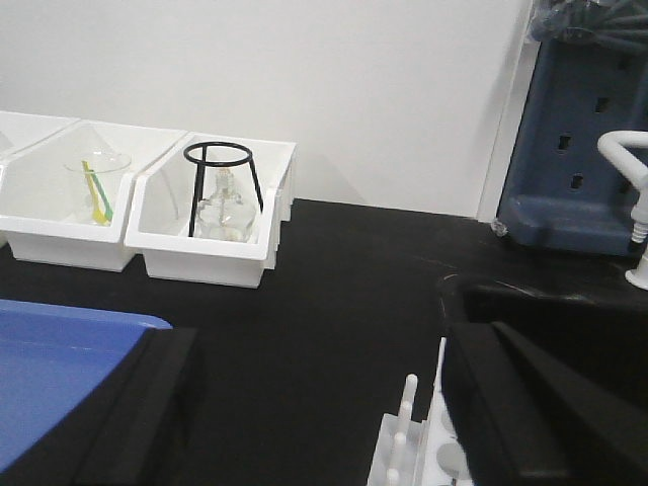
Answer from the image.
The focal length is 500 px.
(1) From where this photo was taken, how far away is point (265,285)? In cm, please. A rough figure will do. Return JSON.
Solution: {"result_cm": 57}
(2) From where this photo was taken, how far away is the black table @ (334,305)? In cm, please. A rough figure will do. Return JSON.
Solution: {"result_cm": 55}
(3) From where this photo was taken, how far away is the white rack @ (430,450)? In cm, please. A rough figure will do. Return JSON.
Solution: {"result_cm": 27}
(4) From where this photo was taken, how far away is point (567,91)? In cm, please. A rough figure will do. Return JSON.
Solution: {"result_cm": 66}
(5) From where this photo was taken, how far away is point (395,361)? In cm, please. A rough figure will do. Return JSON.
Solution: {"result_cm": 48}
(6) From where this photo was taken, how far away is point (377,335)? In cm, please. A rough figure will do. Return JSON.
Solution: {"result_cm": 51}
